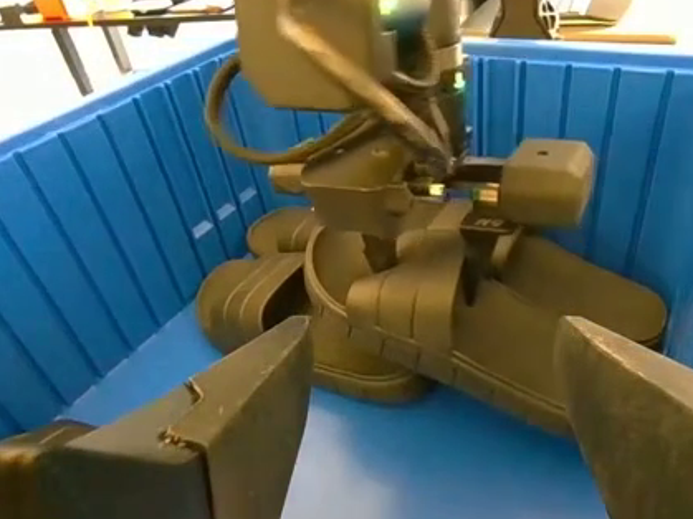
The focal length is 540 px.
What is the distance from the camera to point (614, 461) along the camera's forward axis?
0.081 m

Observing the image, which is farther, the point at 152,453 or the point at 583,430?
the point at 583,430

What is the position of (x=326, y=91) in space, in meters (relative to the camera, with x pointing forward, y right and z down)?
(0.205, -0.007, -0.064)

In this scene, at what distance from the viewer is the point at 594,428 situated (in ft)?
0.285

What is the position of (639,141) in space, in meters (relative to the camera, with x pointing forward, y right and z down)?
(0.299, 0.172, -0.069)

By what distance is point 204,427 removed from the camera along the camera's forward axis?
0.064 meters

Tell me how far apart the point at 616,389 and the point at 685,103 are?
0.850ft

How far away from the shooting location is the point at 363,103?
0.203 metres

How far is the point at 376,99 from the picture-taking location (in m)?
0.202

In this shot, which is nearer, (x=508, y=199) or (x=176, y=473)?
(x=176, y=473)

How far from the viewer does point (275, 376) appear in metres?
0.081

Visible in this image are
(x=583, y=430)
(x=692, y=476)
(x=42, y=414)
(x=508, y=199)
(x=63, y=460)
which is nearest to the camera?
(x=63, y=460)

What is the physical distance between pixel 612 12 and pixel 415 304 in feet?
2.767

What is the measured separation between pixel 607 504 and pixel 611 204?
285 millimetres

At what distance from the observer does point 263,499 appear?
0.264 ft

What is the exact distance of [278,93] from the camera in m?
0.214

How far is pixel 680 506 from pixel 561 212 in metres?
0.173

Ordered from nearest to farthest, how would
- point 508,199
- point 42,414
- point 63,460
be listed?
point 63,460, point 508,199, point 42,414

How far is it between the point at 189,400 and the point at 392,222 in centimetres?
18.3

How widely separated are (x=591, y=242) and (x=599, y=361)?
286 mm

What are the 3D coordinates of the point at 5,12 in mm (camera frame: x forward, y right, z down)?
(2351, -1445, -1054)

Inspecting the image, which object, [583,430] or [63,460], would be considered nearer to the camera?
[63,460]

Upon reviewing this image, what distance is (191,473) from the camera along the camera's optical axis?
57 millimetres
